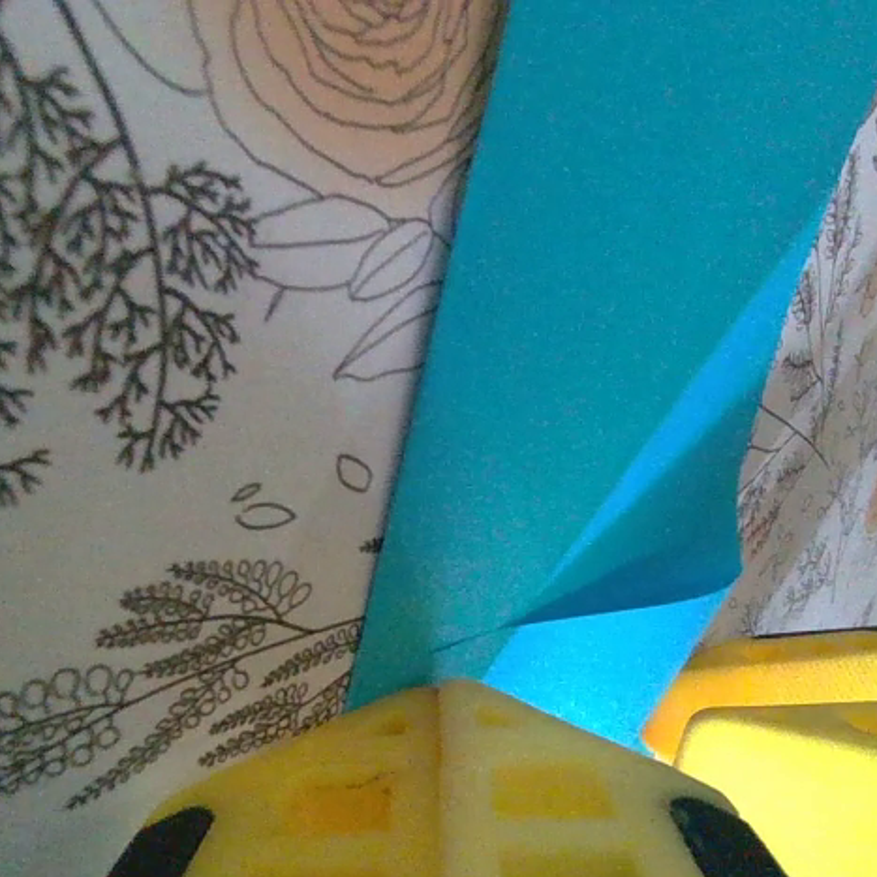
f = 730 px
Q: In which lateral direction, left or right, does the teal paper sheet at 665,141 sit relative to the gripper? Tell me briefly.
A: Looks like right.
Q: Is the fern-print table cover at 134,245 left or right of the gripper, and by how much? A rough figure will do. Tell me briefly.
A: Should be 2 centimeters to the left.
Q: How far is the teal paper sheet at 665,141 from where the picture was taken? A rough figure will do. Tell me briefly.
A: 9 centimeters or so.
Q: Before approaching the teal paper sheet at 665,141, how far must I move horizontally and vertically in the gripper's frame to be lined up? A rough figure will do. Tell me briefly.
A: Go 3 centimeters to the right and 7 centimeters up.
